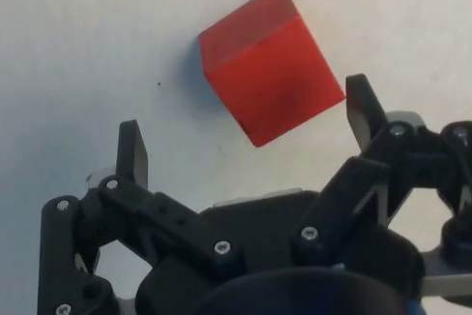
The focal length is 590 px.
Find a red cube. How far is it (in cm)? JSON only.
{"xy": [267, 69], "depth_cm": 26.8}
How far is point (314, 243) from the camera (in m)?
0.132
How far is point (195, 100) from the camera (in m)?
0.333
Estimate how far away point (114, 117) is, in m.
0.339
